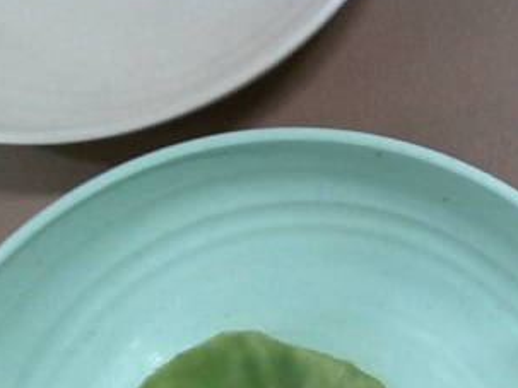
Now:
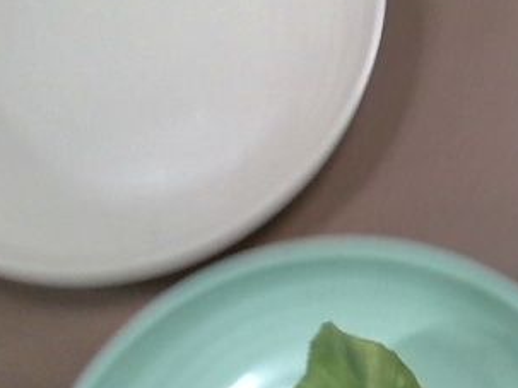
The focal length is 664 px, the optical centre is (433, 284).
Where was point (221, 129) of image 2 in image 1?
out of view
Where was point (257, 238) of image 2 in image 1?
[231, 125]
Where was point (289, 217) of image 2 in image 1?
[275, 104]
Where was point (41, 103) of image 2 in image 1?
out of view
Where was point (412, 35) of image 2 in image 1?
out of view
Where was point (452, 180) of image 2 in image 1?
[487, 81]
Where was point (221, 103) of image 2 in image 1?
out of view
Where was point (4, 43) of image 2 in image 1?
out of view
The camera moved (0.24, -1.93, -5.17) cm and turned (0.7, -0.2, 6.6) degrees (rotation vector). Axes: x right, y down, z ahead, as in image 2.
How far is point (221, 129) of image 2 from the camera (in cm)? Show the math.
Same point in image 1: out of view, so can't triangulate
Depth by eye ≈ 23.6 cm
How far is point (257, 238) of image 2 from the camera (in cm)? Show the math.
Same point in image 1: (231, 125)
Lens distortion: small
Corrected for the turn = (231, 125) rotated by (-0.7, 0.2, -6.6) degrees = (218, 158)
Parallax in y = 158 - 238 = -80 px
Pixels from centre = 158 - 284 = -126 px
Depth = (focal length * move down - pixels from centre * move ahead) / parallax = (664 * (-1.93) - (-126) * (-5.17)) / (-80) = (-1281.52 - 651.42) / (-80) = -1932.94 / (-80) = 24.2 cm
